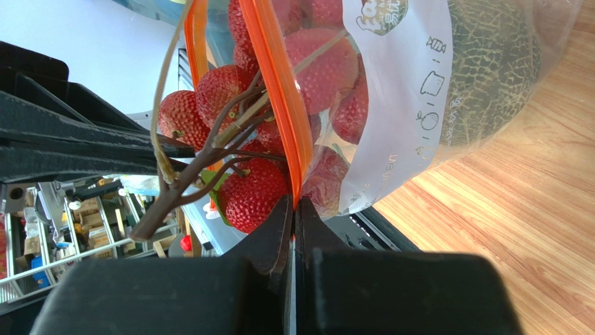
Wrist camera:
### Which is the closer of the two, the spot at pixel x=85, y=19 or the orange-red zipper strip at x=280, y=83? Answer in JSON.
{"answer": "orange-red zipper strip at x=280, y=83"}

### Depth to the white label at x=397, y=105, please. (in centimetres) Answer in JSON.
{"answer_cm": 12.3}

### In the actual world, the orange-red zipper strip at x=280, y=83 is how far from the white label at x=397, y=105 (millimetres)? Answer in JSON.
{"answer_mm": 52}

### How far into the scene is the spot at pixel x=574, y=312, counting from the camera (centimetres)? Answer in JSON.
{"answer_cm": 25.4}

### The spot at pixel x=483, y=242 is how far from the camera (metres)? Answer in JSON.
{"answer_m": 0.299}

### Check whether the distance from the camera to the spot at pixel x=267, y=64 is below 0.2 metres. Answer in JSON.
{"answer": true}

